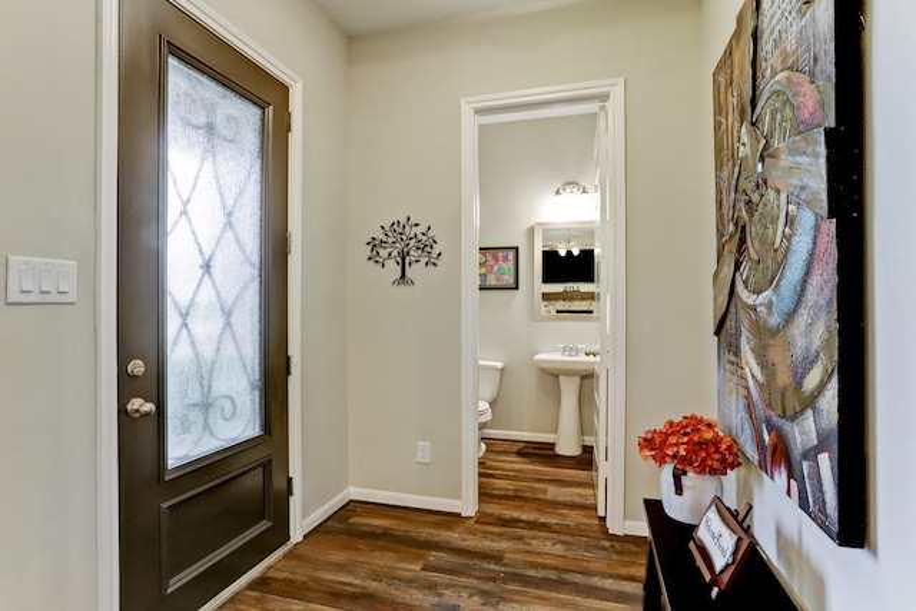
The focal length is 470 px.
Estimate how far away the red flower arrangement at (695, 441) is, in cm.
154.6
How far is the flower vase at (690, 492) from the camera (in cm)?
155.0
